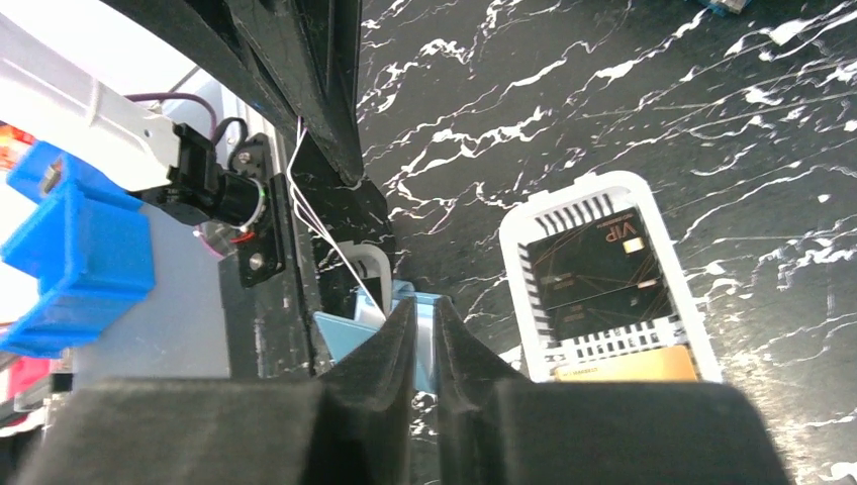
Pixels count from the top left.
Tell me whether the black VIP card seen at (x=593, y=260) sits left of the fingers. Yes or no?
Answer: No
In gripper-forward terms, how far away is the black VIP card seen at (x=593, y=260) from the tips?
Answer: 116 mm
